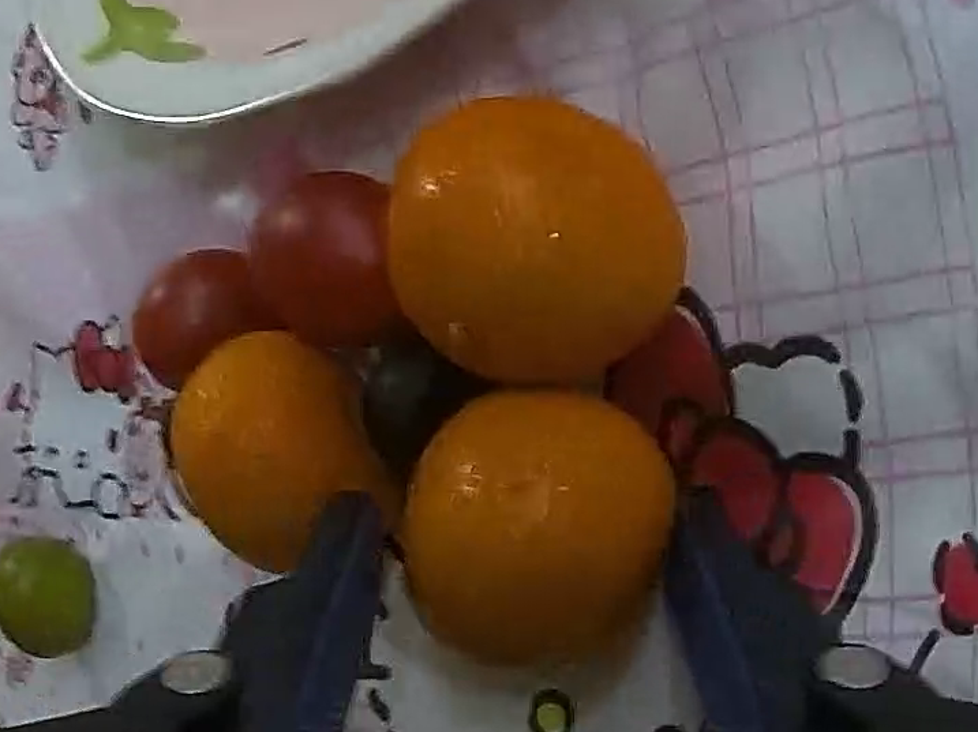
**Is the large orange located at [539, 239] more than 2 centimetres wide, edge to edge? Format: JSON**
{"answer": true}

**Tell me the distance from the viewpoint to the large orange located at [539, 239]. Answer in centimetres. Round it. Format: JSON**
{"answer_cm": 11}

